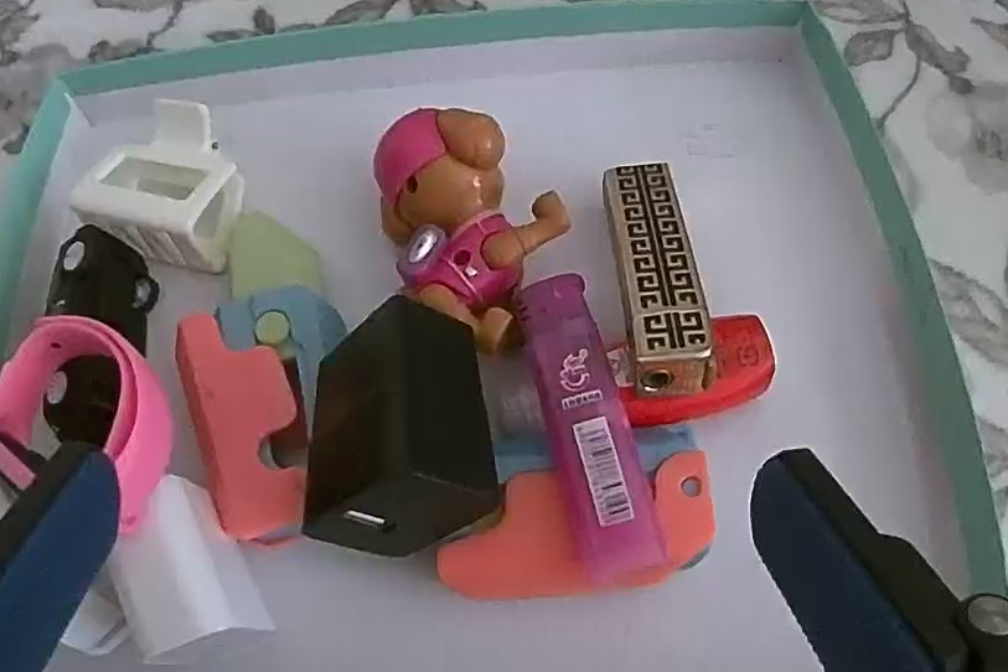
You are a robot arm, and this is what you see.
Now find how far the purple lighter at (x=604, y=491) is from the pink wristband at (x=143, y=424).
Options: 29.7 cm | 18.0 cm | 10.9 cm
10.9 cm
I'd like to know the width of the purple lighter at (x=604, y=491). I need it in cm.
2.0 cm
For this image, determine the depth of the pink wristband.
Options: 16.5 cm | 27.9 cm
16.5 cm
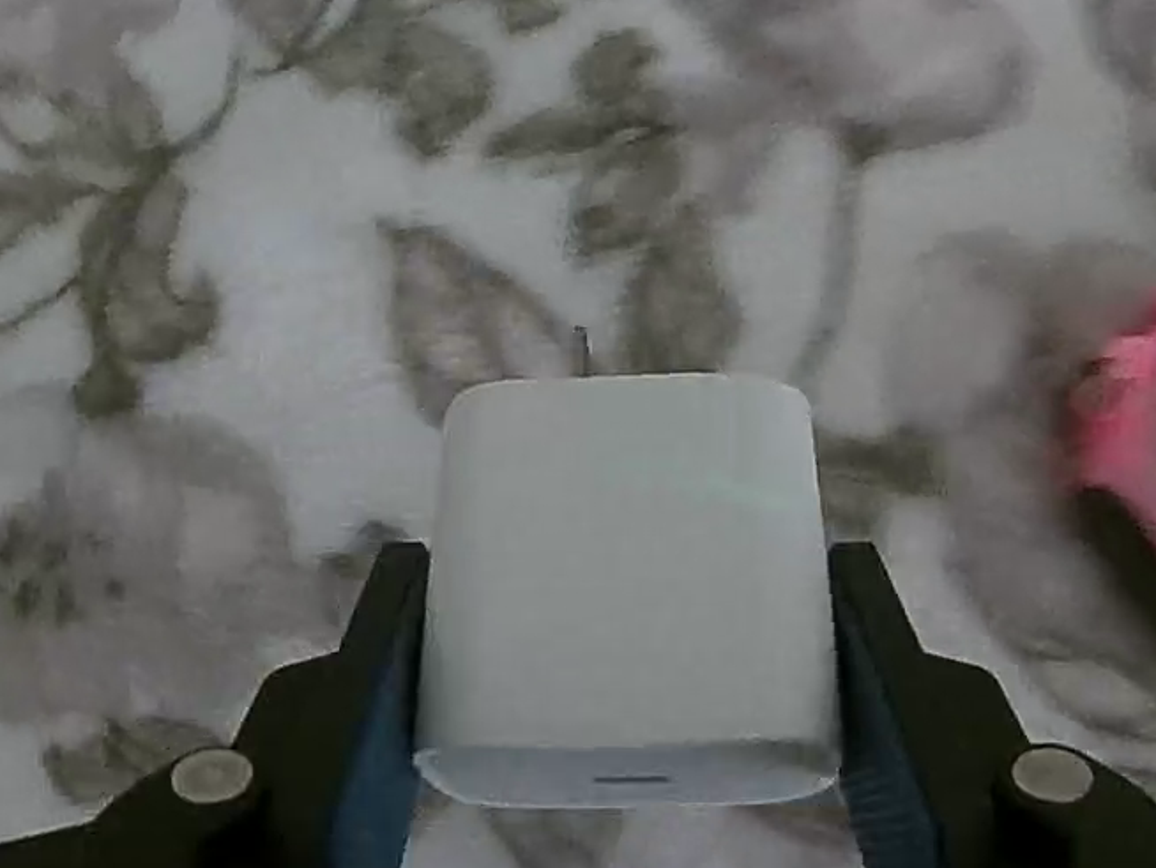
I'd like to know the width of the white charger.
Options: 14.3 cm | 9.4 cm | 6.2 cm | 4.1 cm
4.1 cm
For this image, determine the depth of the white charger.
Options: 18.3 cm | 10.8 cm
10.8 cm
